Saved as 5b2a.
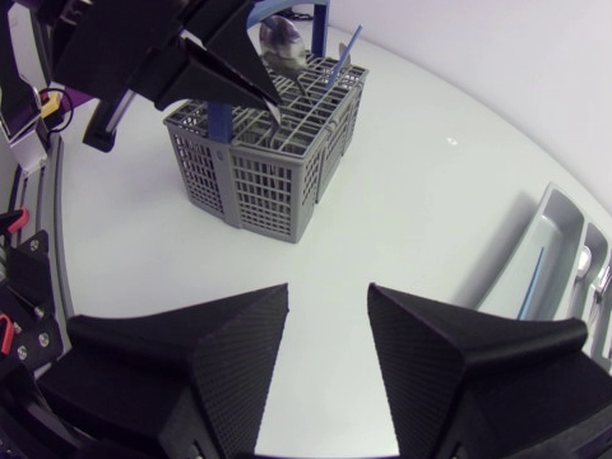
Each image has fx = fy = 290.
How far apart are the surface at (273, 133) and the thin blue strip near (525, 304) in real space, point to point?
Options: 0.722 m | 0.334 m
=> 0.334 m
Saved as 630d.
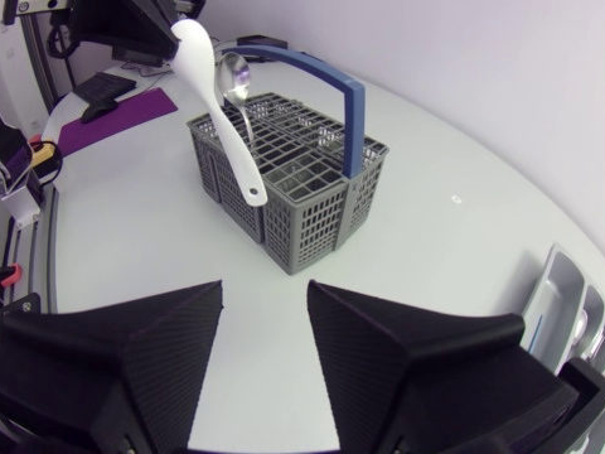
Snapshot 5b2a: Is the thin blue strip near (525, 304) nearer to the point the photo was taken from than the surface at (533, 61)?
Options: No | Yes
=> Yes
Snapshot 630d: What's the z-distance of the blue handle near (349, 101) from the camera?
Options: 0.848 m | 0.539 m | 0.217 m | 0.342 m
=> 0.217 m
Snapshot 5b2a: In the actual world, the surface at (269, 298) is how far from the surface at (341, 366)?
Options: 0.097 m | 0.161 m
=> 0.161 m
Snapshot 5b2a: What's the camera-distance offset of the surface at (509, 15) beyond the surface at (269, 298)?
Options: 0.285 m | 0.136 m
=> 0.285 m
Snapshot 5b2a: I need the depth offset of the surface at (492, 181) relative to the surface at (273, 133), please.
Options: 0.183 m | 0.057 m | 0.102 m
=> 0.183 m
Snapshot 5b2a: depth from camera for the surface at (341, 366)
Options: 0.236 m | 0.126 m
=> 0.236 m
